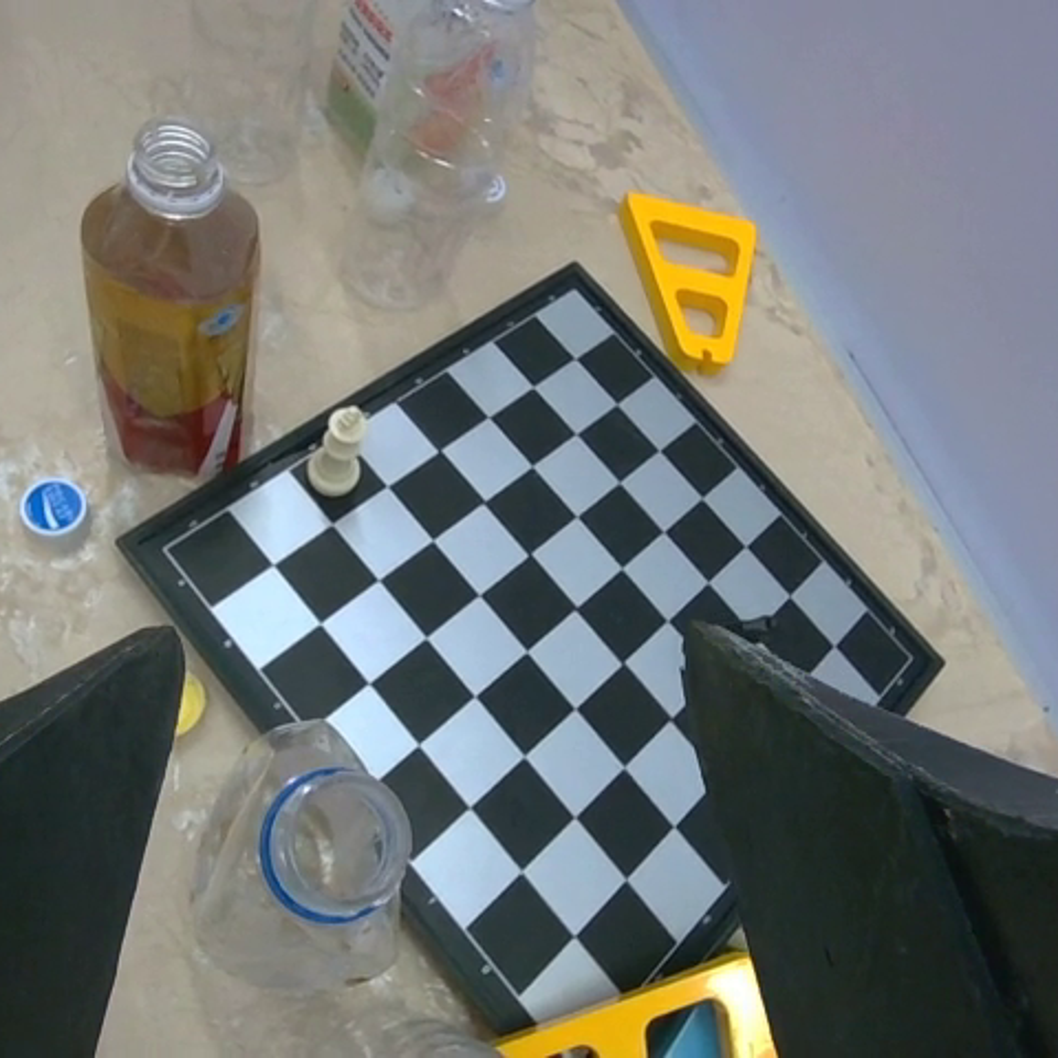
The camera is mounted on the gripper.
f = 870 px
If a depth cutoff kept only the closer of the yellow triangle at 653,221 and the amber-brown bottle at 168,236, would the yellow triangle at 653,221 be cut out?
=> yes
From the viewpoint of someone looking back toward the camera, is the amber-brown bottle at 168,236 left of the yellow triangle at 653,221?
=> no
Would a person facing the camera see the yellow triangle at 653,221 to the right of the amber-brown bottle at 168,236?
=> no
